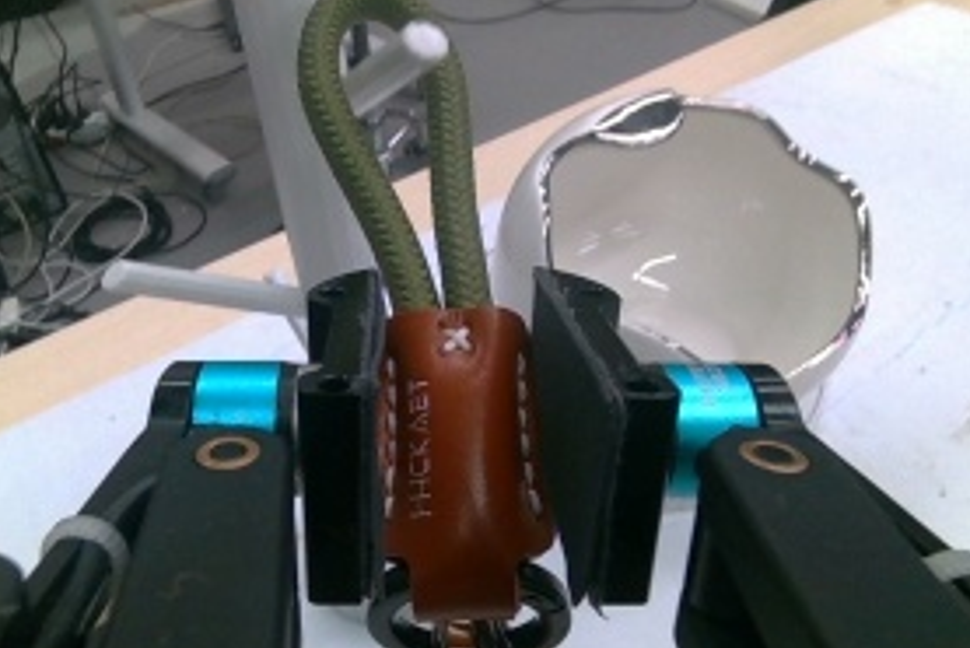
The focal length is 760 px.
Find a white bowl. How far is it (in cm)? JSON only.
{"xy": [674, 204], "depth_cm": 32.6}
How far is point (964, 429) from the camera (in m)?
0.306
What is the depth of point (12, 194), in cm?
145.6
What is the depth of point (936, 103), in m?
0.477
